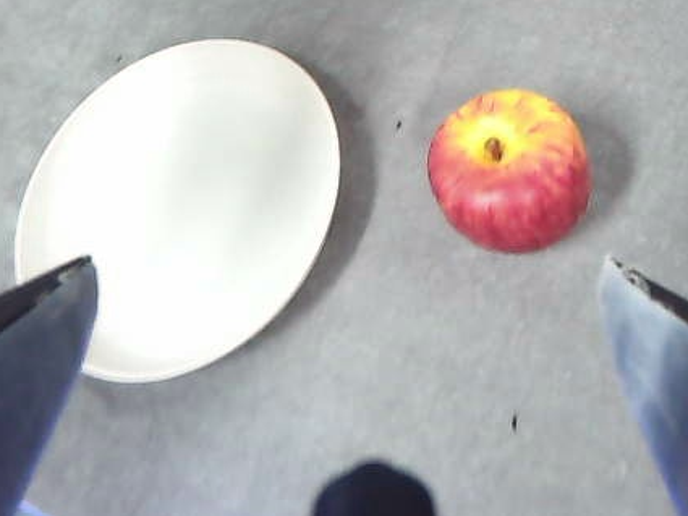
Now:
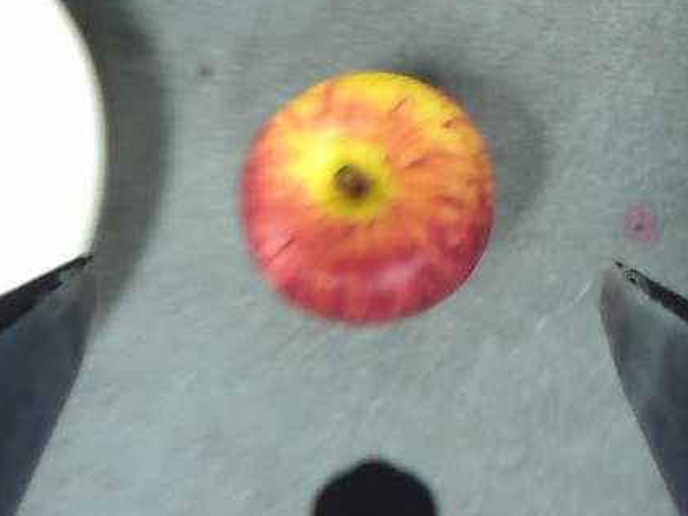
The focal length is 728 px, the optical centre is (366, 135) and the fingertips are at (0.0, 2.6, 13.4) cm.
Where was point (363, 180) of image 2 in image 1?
[502, 144]
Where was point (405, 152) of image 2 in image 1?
[526, 124]
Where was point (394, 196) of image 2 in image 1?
[521, 149]
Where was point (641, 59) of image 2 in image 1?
out of view
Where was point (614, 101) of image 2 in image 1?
[677, 122]
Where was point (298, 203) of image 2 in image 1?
[463, 158]
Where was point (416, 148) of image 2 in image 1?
[533, 121]
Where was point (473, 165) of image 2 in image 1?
[569, 132]
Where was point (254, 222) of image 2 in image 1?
[437, 172]
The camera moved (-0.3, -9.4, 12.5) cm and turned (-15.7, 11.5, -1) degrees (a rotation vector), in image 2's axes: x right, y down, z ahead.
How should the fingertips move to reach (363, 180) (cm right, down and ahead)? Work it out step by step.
Same point in image 1: (502, 144)
Lens distortion: small
With the camera's turn undone = (502, 144) rotated by (15.7, -11.5, 1) degrees = (357, -58)
Shift in y = -58 − 180 = -238 px
Pixels from centre = -58 − 135 = -193 px
Depth = (focal length × move down − pixels from centre × move ahead) / shift = (728 × (-9.4) − (-193) × 12.5) / (-238) = (-6843.2 − (-2412.5)) / (-238) = -4430.7 / (-238) = 18.6 cm
Right of the camera = (x − centre x) × depth / focal length = (363 − 366) × 18.6 / 728 = -0.1 cm
Down from the camera = (y − centre y) × depth / focal length = (180 − 135) × 18.6 / 728 = 1.1 cm
Offset = (right, down, depth) − fingertips = (-0.1, 1.1, 18.6) − (0.0, 2.6, 13.4) = (-0.1, -1.5, 5.2) cm
Would closing now pinch that exact spot? no
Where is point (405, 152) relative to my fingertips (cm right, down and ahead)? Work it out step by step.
Same point in image 1: (526, 124)
Lens distortion: small
With the camera's turn undone = (526, 124) rotated by (15.7, -11.5, 1) degrees = (382, -78)
Shift in y = -78 − 152 = -230 px
Pixels from centre = -78 − 135 = -213 px
Depth = (focal length × move down − pixels from centre × move ahead) / shift = (728 × (-9.4) − (-213) × 12.5) / (-230) = (-6843.2 − (-2662.5)) / (-230) = -4180.7 / (-230) = 18.2 cm
Right of the camera = (x − centre x) × depth / focal length = (405 − 366) × 18.2 / 728 = 1.0 cm
Down from the camera = (y − centre y) × depth / focal length = (152 − 135) × 18.2 / 728 = 0.4 cm
Offset = (right, down, depth) − fingertips = (1.0, 0.4, 18.2) − (0.0, 2.6, 13.4) = (1.0, -2.2, 4.8) cm
Would closing now pinch that exact spot? no
